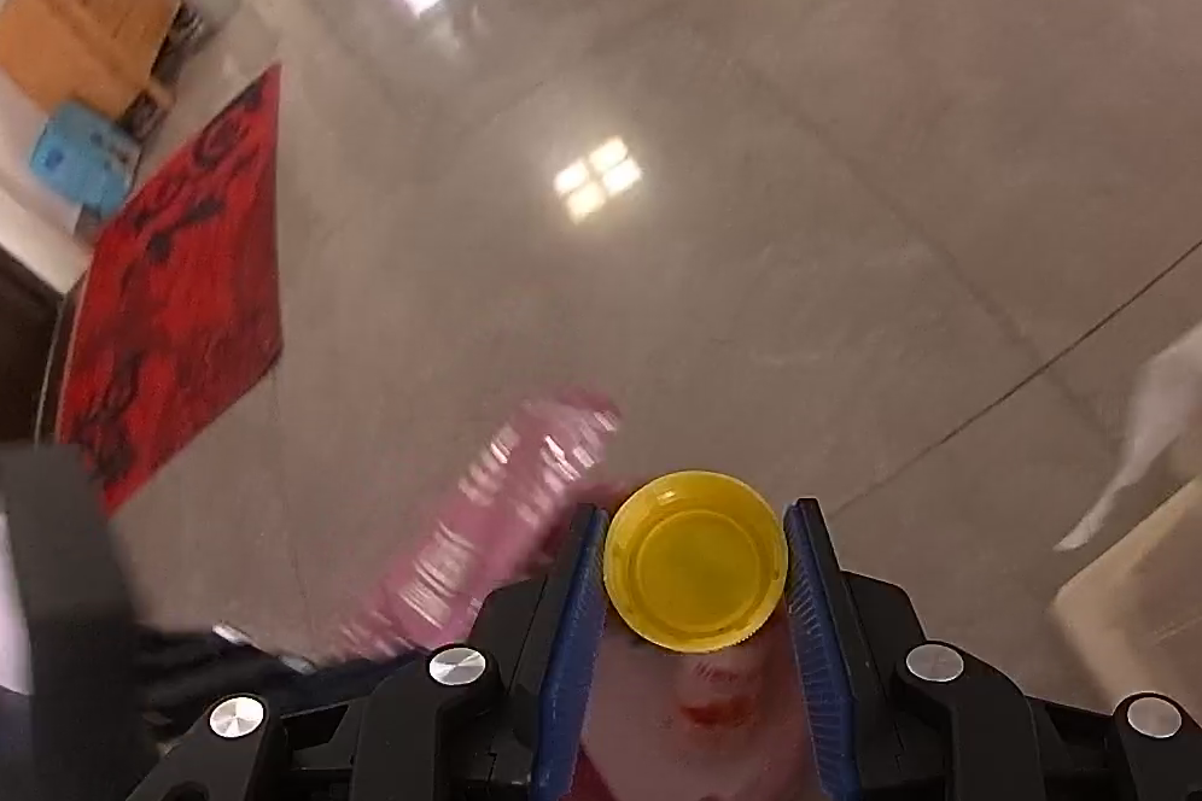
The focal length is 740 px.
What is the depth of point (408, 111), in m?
1.111
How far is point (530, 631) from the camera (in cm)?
8.6
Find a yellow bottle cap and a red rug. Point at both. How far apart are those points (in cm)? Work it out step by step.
Yellow bottle cap: pixel (695, 573), depth ≈ 11.7 cm
Red rug: pixel (192, 281), depth ≈ 111.7 cm
Difference in the image plane ≈ 92.3 cm
Depth difference = 111.7 − 11.7 = 100.0 cm
Total distance = √(difference in the image plane² + depth difference²) = √(92.3² + 100.0²) = 136.1 cm
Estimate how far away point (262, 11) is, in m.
1.868
